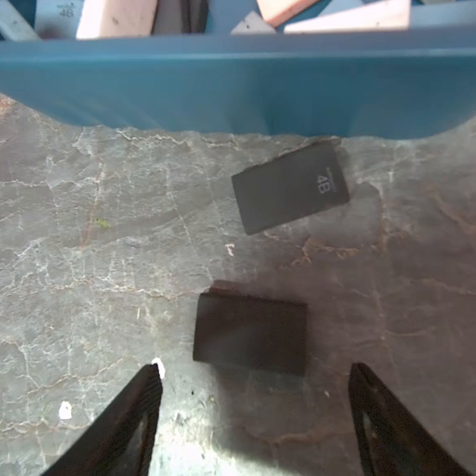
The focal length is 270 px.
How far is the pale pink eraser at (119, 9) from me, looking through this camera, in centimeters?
10.1 centimeters
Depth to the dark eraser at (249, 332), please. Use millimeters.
106 millimeters
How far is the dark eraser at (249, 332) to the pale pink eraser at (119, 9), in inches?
4.8 inches
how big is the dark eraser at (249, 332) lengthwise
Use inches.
1.7 inches
